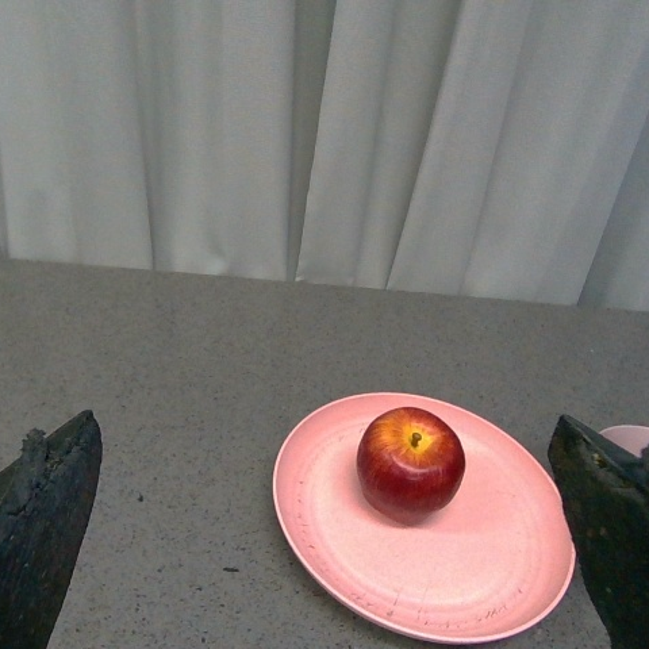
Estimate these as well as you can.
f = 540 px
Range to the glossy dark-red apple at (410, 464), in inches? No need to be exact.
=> 15
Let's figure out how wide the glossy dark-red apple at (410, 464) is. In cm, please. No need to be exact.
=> 8
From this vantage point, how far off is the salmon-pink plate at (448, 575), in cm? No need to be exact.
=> 38
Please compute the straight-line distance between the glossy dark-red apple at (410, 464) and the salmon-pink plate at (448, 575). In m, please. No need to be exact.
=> 0.08
